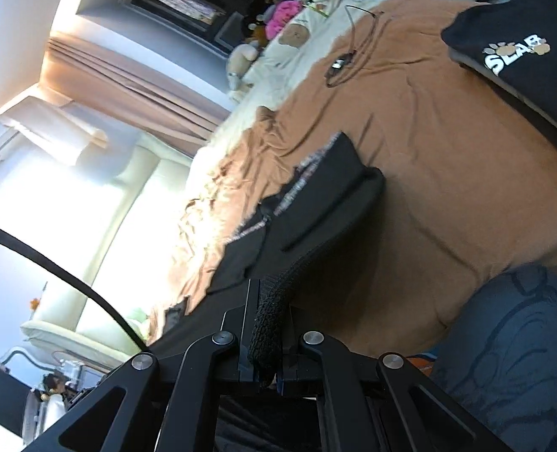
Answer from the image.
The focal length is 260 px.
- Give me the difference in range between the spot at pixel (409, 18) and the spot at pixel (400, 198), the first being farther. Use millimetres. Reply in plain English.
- I'd say 120 millimetres.
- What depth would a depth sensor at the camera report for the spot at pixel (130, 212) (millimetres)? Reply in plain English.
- The spot at pixel (130, 212) sits about 1635 millimetres away.
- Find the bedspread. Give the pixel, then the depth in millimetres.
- (439, 172), 251 millimetres
